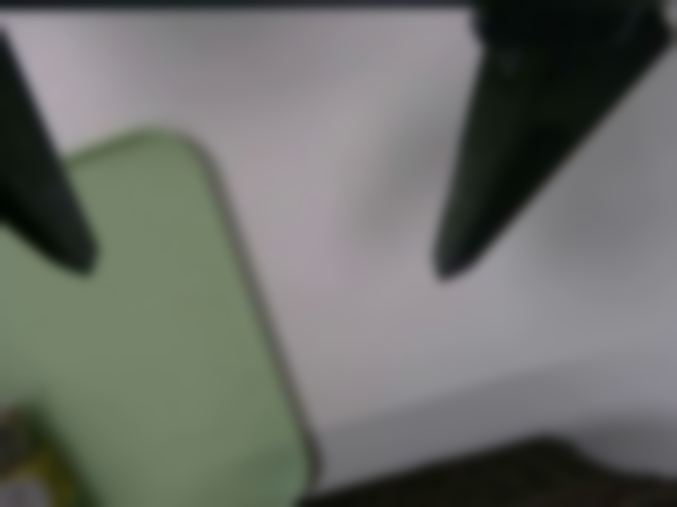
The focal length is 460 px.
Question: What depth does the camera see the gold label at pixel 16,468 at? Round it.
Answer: 27 cm.

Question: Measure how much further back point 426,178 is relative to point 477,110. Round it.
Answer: 19 cm.

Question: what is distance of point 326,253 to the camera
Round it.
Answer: 29 cm.

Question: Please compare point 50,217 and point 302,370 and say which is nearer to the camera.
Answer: Point 50,217.

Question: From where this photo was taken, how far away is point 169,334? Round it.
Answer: 29 cm.

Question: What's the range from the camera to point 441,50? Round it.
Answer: 26 cm.

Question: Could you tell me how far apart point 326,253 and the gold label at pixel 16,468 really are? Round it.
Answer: 24 cm.

